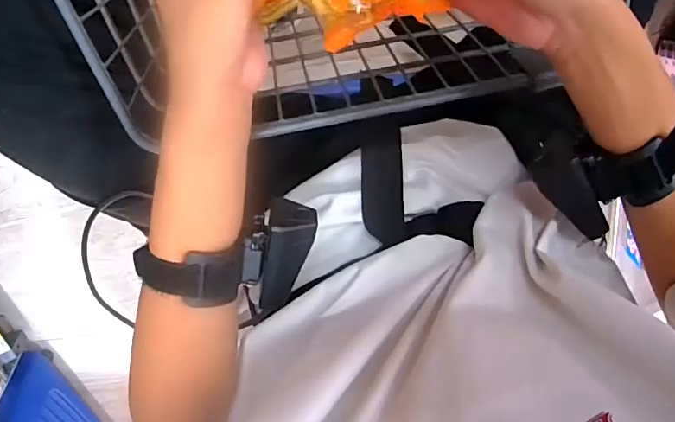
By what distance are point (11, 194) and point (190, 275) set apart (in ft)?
3.504

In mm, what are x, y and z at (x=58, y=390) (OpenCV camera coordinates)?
(-773, 560, 1351)

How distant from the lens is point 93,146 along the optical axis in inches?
14.39

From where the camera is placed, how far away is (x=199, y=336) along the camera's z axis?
1.012 feet

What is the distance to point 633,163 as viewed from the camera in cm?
27.2

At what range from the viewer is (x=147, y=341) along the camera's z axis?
1.014ft

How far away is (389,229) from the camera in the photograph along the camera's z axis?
38.8 centimetres

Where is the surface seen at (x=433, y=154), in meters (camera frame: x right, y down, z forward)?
(0.076, -0.042, 0.411)

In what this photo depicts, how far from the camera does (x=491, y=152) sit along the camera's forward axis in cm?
42.2

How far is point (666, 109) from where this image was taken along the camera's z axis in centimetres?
25.2

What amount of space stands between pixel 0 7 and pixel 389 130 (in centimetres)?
30.8

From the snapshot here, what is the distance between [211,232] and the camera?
11.31 inches

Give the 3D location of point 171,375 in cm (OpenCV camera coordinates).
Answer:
(-9.9, 10.6, 31.4)

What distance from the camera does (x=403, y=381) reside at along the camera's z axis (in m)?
0.276
